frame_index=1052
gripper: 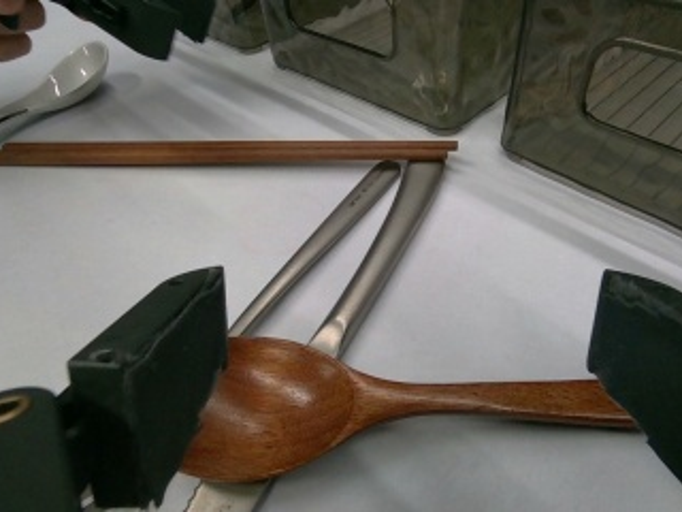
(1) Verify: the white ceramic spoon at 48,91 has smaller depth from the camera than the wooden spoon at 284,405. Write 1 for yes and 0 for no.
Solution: 0
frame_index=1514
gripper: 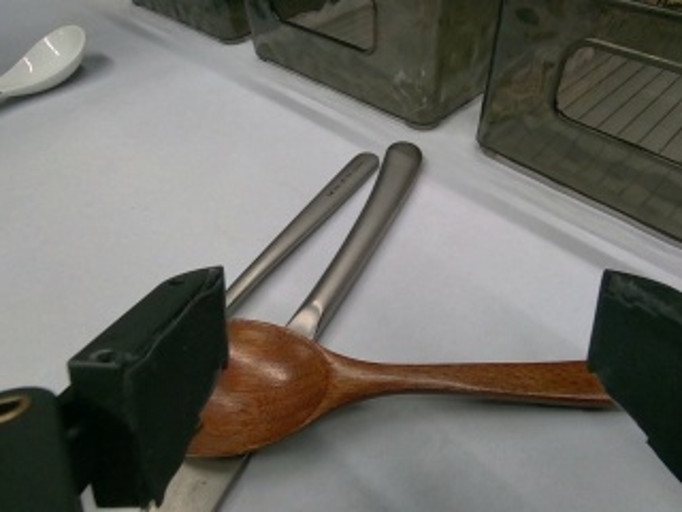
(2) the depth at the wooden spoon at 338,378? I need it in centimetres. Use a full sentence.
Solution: The distance between the lens and the wooden spoon at 338,378 is 13.2 cm.
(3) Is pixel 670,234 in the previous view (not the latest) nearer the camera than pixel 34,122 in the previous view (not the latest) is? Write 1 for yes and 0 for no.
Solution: 1
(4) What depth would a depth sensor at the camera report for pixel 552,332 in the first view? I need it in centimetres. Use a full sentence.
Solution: The z-distance from the camera to pixel 552,332 in the first view is 14.8 cm.
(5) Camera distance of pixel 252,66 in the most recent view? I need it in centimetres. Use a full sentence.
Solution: The picture puts pixel 252,66 in the most recent view at a depth of 30.3 cm.
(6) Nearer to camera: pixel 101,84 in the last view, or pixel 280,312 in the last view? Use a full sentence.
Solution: Of pixel 280,312 in the last view and pixel 101,84 in the last view, the one nearer the lens is pixel 280,312 in the last view.
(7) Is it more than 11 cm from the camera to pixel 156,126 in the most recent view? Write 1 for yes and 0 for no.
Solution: 1
